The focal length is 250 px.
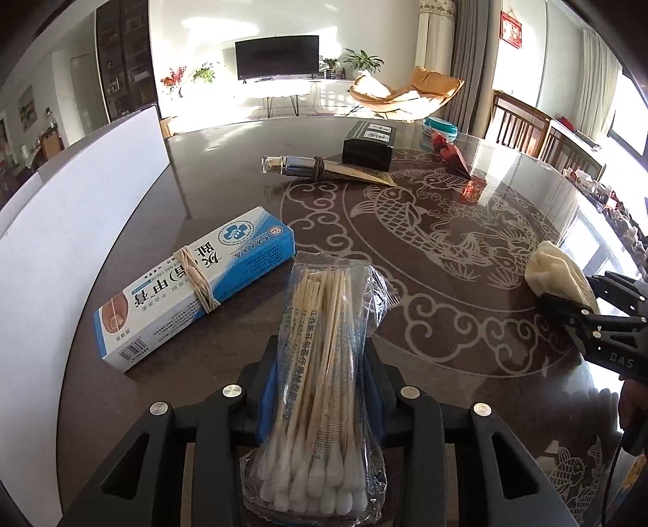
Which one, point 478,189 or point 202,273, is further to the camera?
point 478,189

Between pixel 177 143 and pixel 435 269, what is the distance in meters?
0.49

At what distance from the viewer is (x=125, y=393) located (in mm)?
105

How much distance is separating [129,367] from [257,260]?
10.6 cm

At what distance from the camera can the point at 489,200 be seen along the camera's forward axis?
24.5cm

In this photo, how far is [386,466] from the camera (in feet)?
0.30

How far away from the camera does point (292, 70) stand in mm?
1961

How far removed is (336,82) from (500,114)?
5.501 ft

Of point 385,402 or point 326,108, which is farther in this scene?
point 326,108

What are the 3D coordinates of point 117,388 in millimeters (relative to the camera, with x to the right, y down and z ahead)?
(-124, 66, 106)

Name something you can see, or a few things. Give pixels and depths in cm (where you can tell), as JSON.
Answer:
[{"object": "white container", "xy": [81, 227]}, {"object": "black box", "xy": [367, 152], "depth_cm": 25.4}, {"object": "blue-and-white ointment box", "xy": [159, 304], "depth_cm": 11.8}, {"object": "dark glass table", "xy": [466, 365]}, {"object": "gold tube", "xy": [329, 167], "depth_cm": 23.2}]

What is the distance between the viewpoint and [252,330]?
13.7 cm

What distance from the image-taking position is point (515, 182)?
303 mm

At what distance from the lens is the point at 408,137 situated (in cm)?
37.0

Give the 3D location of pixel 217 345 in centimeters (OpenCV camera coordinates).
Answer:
(-5.7, 3.6, 13.1)

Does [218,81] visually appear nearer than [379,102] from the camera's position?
No

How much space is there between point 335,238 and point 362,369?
11.1 cm

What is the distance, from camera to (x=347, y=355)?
0.10 m
